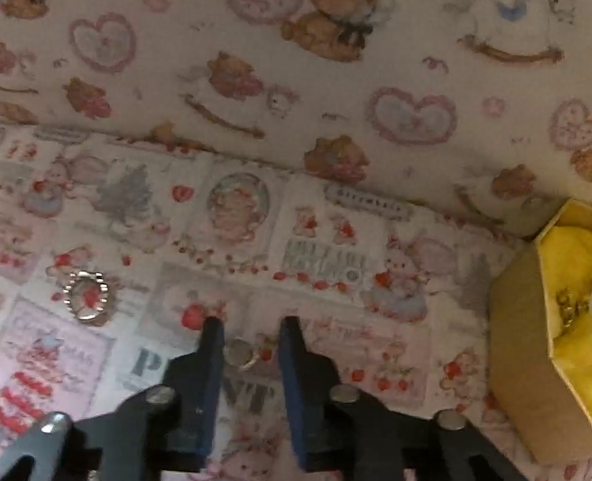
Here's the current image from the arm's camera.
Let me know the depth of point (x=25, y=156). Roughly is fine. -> 15 cm
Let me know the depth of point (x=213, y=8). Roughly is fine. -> 10 cm
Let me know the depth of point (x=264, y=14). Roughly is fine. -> 10 cm
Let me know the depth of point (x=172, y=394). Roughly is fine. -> 7 cm
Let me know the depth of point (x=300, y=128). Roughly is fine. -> 14 cm
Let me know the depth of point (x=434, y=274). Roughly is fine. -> 15 cm
